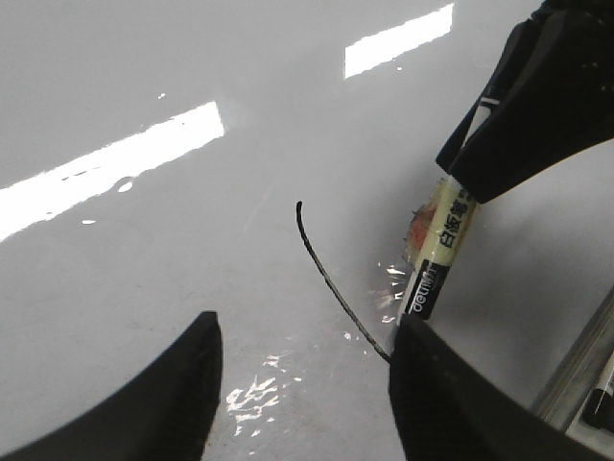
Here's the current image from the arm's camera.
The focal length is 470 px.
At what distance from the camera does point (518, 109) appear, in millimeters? about 174 mm
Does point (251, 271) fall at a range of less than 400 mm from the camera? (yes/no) yes
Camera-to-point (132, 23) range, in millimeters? about 263 mm
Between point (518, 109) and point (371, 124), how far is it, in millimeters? about 129 mm
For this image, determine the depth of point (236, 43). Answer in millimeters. about 283 mm
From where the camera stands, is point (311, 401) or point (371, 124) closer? point (311, 401)
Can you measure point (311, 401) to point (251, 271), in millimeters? about 64 mm
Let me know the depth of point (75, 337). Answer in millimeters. about 187 mm
